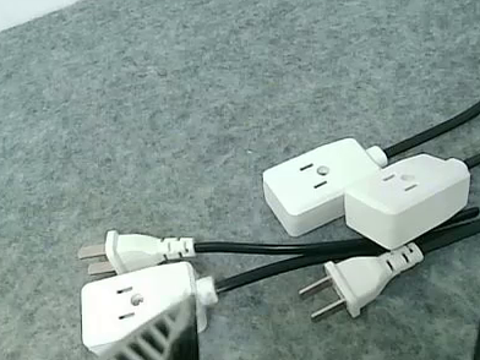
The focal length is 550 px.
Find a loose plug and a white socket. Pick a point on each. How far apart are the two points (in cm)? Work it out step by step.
Loose plug: pixel (356, 281), depth ≈ 22.1 cm
White socket: pixel (138, 306), depth ≈ 22.4 cm
Gap across the image ≈ 8.8 cm
Depth gap = 22.4 - 22.1 = 0.3 cm
Total distance = √(gap across the image² + depth gap²) = √(8.8² + 0.3²) = 8.8 cm
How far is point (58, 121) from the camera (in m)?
0.318
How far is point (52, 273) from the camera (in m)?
0.263
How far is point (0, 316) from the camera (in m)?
0.255
